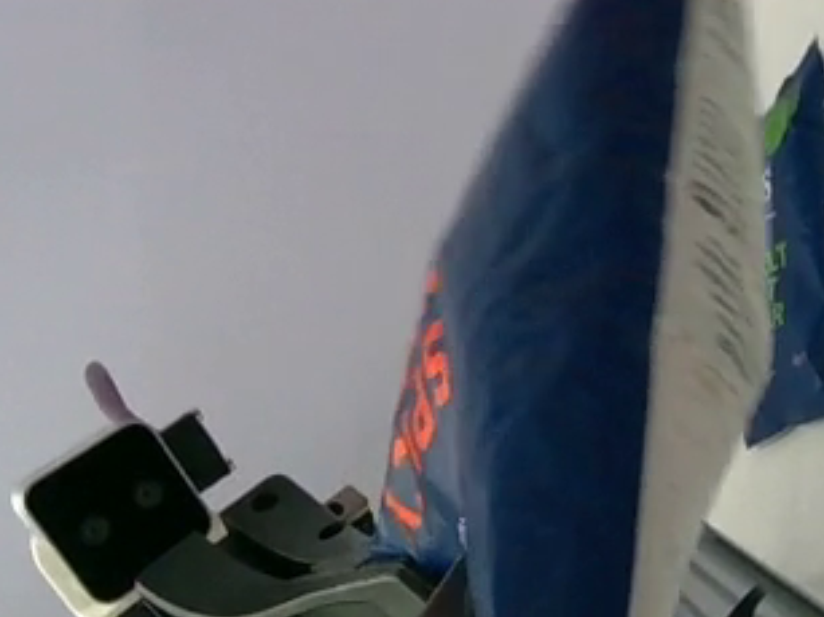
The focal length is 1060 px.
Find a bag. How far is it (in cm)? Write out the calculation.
Pixel: (806, 269)
Edge pixels: (794, 424), (815, 44)
Size in the image = sqrt((815 - 794)^2 + (424 - 44)^2) = 381 px
Actual size: about 20.0 cm
Depth = focal length * actual size / size in the image = 1060 * 20.0 / 381 = 55.6 cm
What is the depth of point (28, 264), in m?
0.698
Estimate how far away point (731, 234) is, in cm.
10.1
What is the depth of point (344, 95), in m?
0.717
